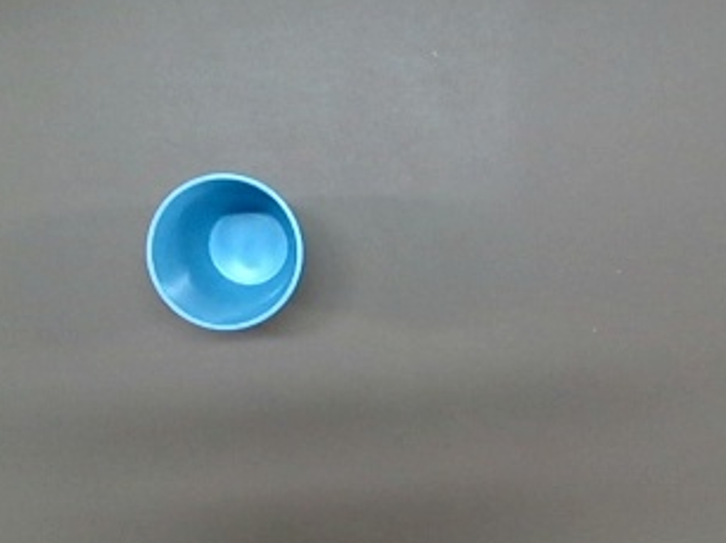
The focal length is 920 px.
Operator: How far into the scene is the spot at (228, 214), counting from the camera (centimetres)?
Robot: 55.6 cm
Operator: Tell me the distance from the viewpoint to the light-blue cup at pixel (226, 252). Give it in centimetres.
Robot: 56.1 cm
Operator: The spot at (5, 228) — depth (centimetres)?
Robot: 56.9 cm
